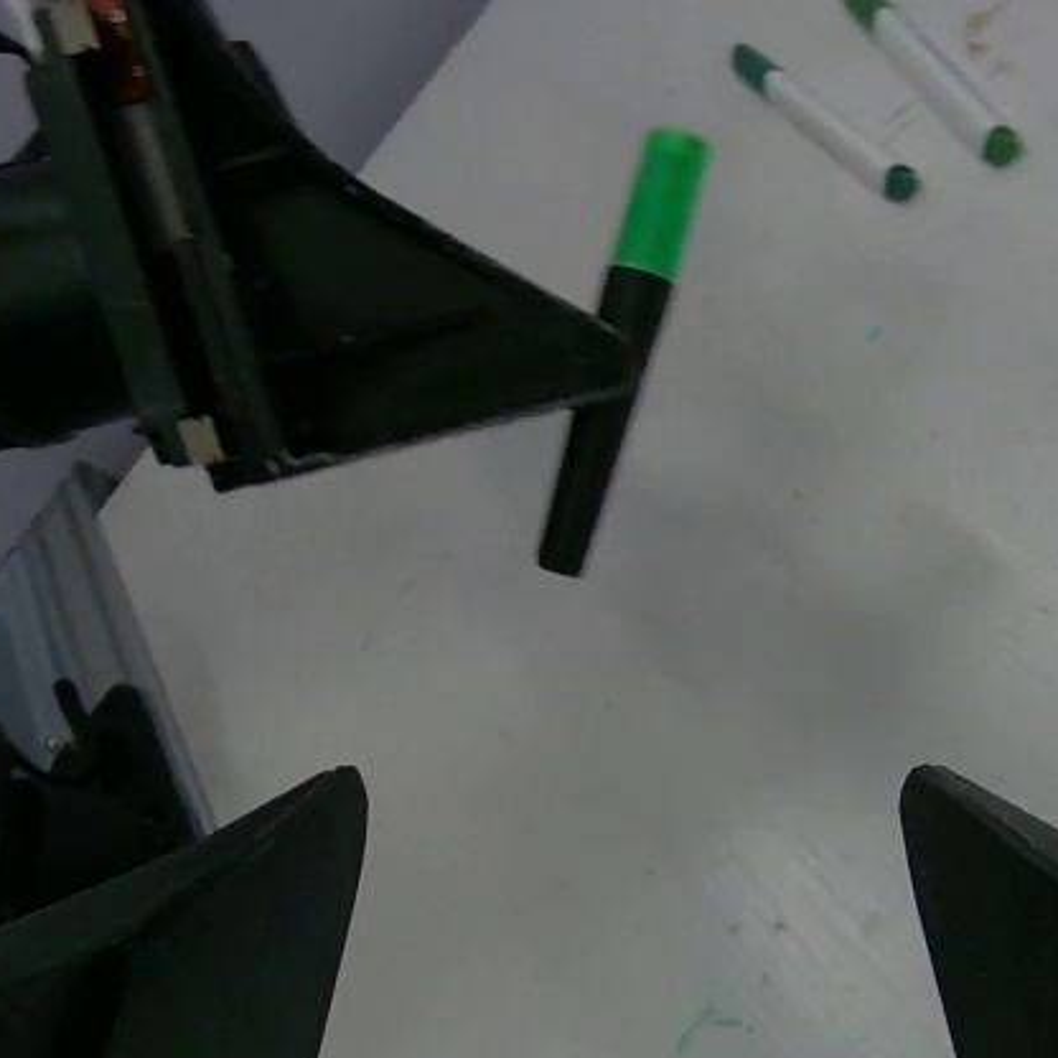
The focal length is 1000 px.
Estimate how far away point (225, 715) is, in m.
0.49
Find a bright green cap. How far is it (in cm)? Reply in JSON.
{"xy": [657, 222], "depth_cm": 22.1}
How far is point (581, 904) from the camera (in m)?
0.35
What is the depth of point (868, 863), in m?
0.30
